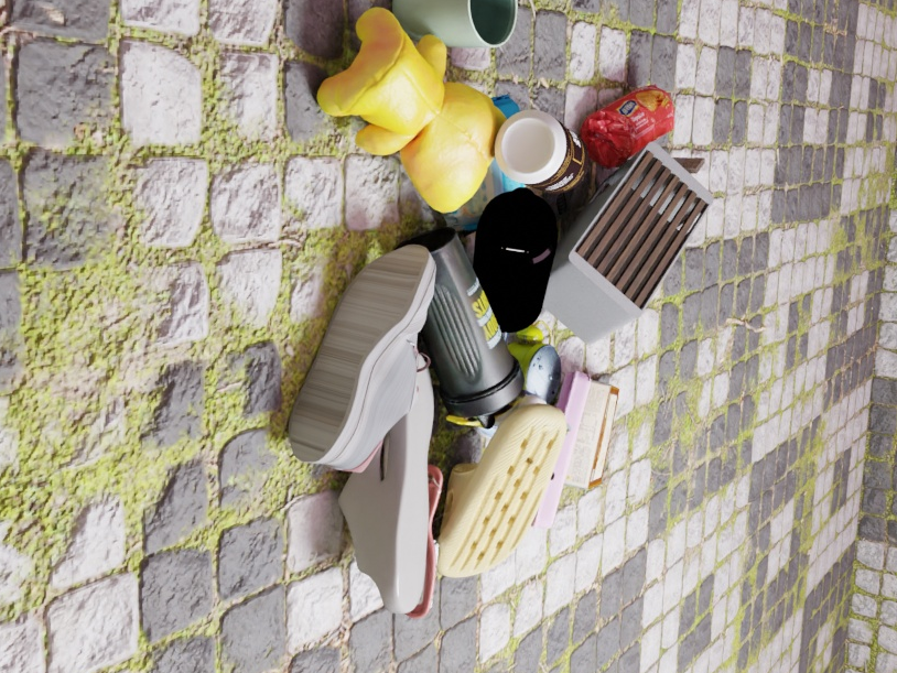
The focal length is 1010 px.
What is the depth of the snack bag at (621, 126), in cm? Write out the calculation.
Opposite edges: (587, 150), (673, 102)
True size ≈ 13.4 cm
Size in pixels = √((673 - 587)² + (150 - 102)²) = 98 px
Depth = focal length × true size / size in pixels = 1010 × 13.4 / 98 = 138.1 cm
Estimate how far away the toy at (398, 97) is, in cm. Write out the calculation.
Opposite edges: (354, 57), (488, 171)
True size ≈ 16.8 cm
Size in pixels = √((488 - 354)² + (171 - 57)²) = 176 px
Depth = focal length × true size / size in pixels = 1010 × 16.8 / 176 = 96.4 cm
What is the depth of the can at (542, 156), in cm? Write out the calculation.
Opposite edges: (494, 159), (590, 160)
True size ≈ 9.7 cm
Size in pixels = √((590 - 494)² + (160 - 159)²) = 96 px
Depth = focal length × true size / size in pixels = 1010 × 9.7 / 96 = 102.1 cm
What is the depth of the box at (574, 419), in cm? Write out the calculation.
Opposite edges: (580, 370), (541, 528)
True size ≈ 20.9 cm
Size in pixels = √((580 - 541)² + (528 - 370)²) = 163 px
Depth = focal length × true size / size in pixels = 1010 × 20.9 / 163 = 129.5 cm
